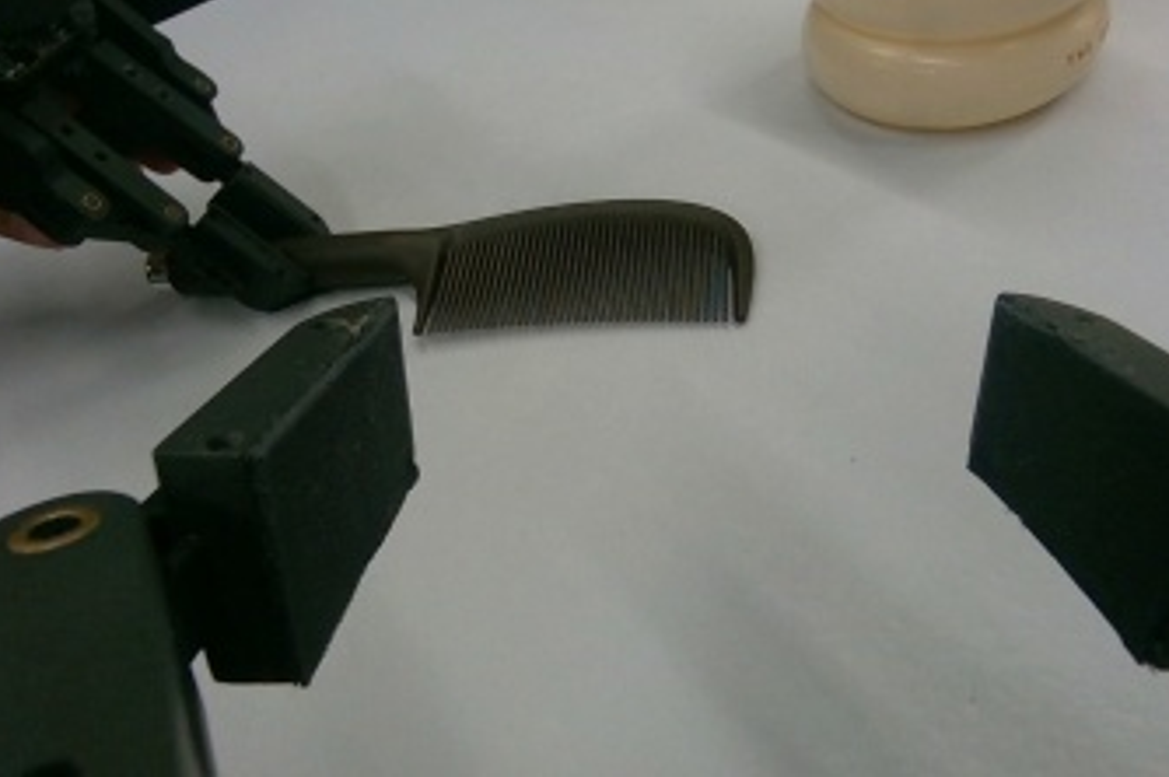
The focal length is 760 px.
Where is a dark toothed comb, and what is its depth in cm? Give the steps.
Pixel: (631, 260)
Edges: (314, 274), (751, 258)
Apparent span = √((751 − 314)² + (274 − 258)²) = 437 px
True span ≈ 15.0 cm
Depth = focal length × true span / apparent span = 760 × 15.0 / 437 = 26.1 cm
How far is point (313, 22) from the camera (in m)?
0.44
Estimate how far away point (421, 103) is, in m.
0.35
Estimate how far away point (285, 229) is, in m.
0.27
